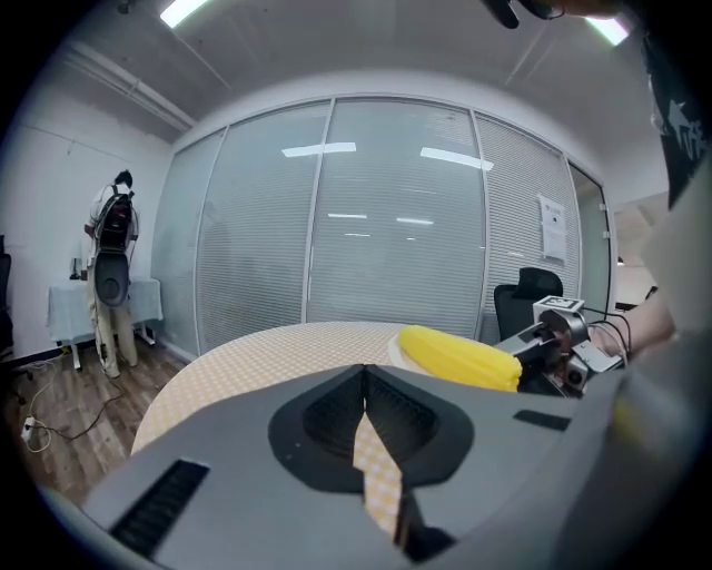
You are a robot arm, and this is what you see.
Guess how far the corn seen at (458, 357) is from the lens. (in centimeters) 13.8
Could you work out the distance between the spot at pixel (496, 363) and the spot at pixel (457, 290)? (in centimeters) 92.3
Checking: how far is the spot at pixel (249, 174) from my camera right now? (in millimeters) 1010
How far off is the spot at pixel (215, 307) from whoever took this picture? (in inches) 42.9
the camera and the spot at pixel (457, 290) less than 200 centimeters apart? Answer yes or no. yes
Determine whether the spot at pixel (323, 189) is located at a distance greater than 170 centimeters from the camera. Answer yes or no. no
